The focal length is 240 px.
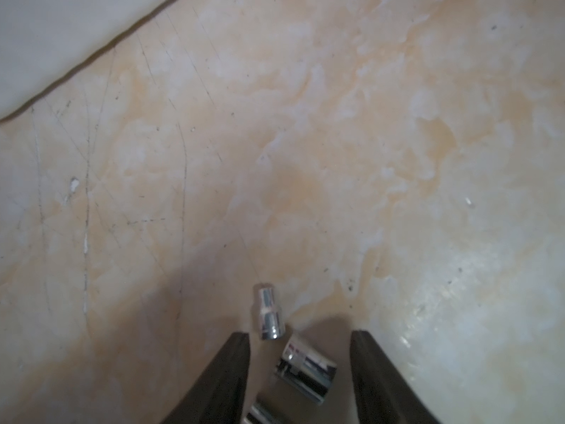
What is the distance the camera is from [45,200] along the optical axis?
141mm

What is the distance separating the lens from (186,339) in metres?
0.12

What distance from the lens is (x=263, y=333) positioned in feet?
0.34

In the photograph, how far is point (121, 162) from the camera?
13.6cm

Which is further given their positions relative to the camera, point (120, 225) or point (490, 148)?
point (120, 225)

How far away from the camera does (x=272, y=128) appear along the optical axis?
12.3cm

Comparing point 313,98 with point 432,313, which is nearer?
point 432,313

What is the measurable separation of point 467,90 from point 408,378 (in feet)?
0.41

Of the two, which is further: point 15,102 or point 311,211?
point 15,102

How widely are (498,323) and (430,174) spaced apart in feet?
0.21

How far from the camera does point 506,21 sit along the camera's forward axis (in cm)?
10.9

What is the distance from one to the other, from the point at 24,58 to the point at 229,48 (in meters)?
0.10

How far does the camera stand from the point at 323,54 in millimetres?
124

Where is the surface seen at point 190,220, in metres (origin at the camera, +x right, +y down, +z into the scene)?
(-0.046, 0.004, 0.124)

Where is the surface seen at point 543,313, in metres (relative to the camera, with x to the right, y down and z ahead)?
(0.106, 0.039, 0.090)

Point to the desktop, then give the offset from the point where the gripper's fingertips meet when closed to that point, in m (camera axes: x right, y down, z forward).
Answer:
(323, 147), offset (0.014, -0.080, 0.022)

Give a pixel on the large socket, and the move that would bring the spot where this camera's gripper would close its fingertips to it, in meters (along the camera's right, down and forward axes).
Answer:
(306, 369), offset (0.003, 0.007, -0.003)

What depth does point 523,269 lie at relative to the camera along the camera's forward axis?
94mm

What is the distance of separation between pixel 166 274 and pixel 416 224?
0.398 ft
